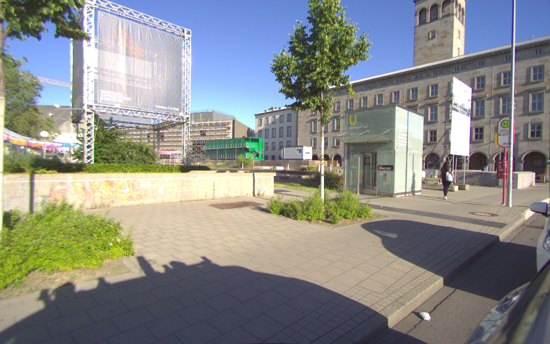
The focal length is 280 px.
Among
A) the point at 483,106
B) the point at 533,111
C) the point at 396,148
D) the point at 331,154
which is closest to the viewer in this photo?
the point at 396,148

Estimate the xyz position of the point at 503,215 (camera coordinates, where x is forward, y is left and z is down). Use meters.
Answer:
(8.57, -6.98, 1.35)

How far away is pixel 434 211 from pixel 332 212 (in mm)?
3804

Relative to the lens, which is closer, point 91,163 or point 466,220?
point 466,220

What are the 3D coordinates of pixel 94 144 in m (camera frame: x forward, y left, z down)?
(14.91, 9.26, -1.21)

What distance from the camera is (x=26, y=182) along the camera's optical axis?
22.4ft

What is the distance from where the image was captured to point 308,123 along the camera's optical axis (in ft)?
248

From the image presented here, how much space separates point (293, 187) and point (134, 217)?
10.4 metres

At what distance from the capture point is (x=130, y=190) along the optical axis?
27.6ft

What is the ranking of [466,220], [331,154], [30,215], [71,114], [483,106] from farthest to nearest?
1. [331,154]
2. [483,106]
3. [71,114]
4. [466,220]
5. [30,215]

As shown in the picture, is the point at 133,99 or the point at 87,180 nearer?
the point at 87,180

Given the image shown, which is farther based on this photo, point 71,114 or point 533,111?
point 533,111

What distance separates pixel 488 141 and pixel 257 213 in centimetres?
5358

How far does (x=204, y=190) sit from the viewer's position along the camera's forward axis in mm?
10030

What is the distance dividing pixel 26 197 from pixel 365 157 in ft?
44.2

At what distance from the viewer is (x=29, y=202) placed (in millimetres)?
6879

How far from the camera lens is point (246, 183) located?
1124 cm

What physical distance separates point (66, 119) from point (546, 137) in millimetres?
58096

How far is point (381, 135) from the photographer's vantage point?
43.0ft

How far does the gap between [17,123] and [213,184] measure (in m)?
66.9

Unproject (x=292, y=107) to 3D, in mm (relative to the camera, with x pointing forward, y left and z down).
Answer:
(8615, -646, -1769)

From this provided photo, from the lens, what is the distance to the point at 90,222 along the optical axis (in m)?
5.91

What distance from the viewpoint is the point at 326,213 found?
7668mm
